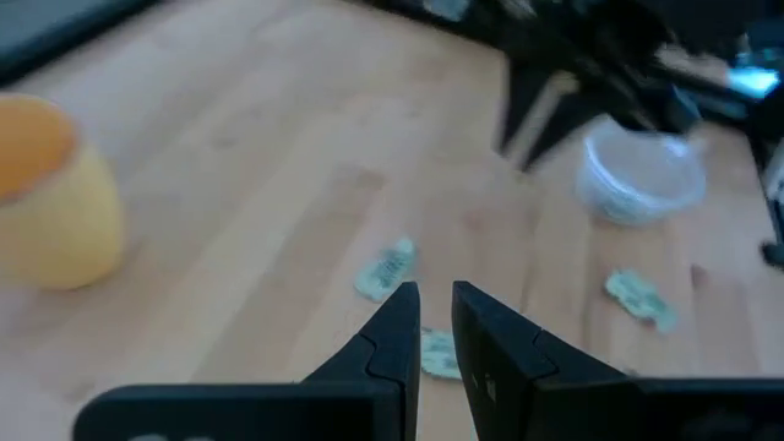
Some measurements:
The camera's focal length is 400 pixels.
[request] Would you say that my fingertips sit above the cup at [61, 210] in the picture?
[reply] no
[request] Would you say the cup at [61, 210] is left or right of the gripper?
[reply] left
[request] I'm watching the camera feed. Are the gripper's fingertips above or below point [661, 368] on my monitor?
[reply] above
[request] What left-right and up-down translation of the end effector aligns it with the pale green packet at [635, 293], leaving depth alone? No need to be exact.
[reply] right: 19 cm, down: 11 cm
